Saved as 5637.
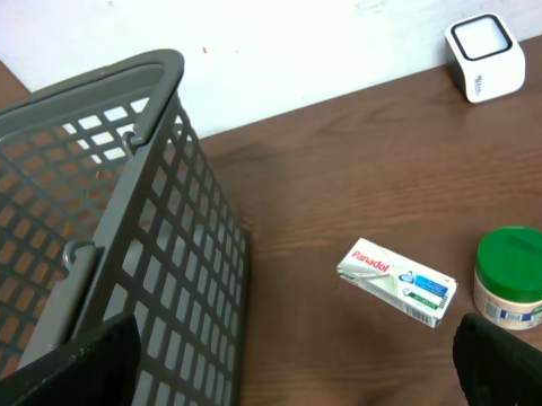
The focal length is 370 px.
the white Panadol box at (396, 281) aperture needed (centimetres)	5
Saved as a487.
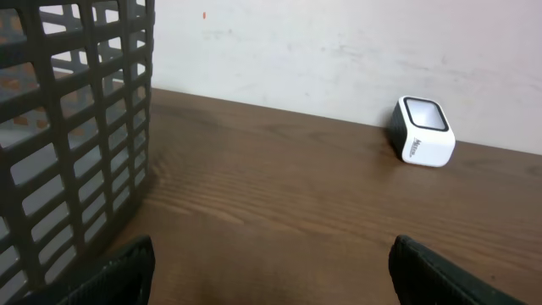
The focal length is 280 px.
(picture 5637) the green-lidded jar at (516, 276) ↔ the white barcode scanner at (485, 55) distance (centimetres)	39
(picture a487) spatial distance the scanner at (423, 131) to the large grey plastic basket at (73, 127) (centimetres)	48
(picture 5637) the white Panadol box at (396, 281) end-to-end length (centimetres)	12
